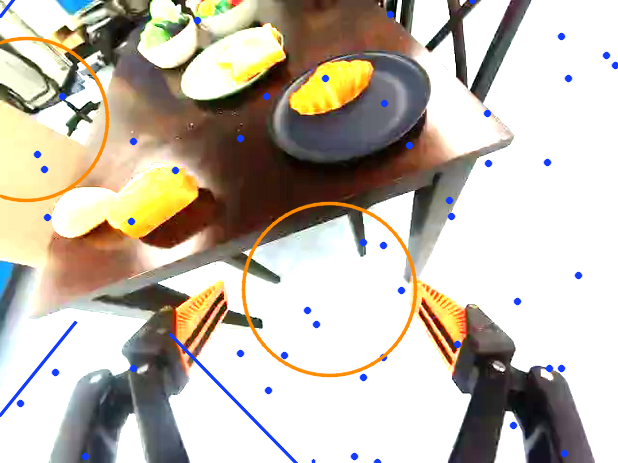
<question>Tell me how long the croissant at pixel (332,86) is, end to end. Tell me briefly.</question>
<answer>Around 11.9 cm, longest side.</answer>
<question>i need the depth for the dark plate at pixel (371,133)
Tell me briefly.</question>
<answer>Around 33.3 cm.</answer>
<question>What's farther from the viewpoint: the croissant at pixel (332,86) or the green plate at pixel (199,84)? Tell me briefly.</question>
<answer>Farther: the green plate</answer>
